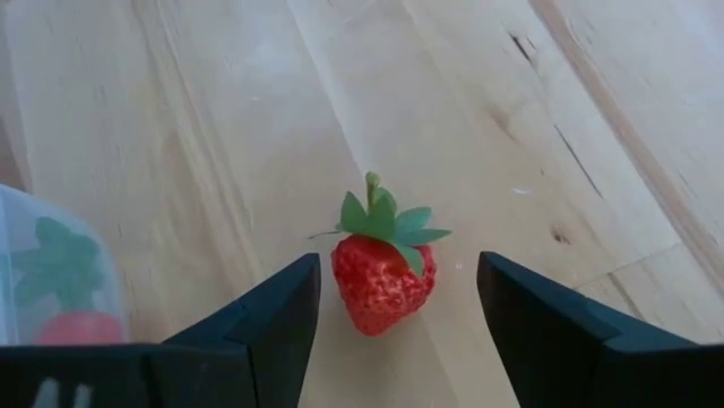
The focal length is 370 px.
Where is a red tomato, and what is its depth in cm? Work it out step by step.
Location: (76, 328)
Edge pixels: (43, 328), (122, 328)
Apparent size = 122 − 43 = 79 px
Real size ≈ 2.7 cm
Distance = focal length × real size ÷ apparent size = 370 × 2.7 ÷ 79 = 12.6 cm
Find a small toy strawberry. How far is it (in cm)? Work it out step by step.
Location: (382, 262)
Edge pixels: (339, 244), (435, 274)
Apparent size = √((435 − 339)² + (274 − 244)²) = 101 px
Real size ≈ 3.0 cm
Distance = focal length × real size ÷ apparent size = 370 × 3.0 ÷ 101 = 11.0 cm
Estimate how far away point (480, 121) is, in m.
0.138
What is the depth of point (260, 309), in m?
0.070
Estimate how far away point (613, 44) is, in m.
0.138
